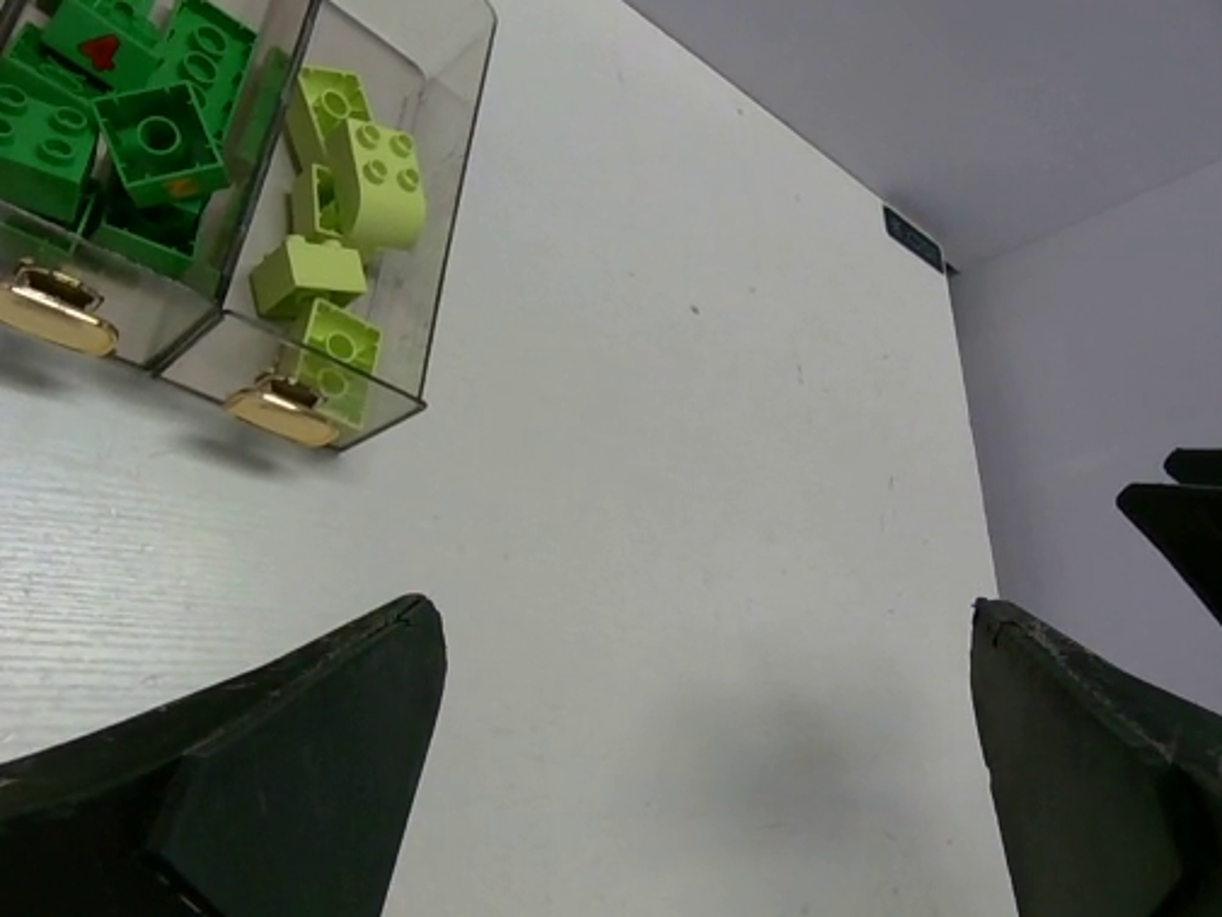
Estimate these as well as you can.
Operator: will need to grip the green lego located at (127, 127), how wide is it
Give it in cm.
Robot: 3.3 cm
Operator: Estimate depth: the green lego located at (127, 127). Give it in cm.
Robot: 32.6 cm
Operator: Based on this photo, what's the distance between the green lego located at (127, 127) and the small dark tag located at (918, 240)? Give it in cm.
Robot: 72.6 cm
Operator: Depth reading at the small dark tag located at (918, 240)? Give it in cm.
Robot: 92.5 cm
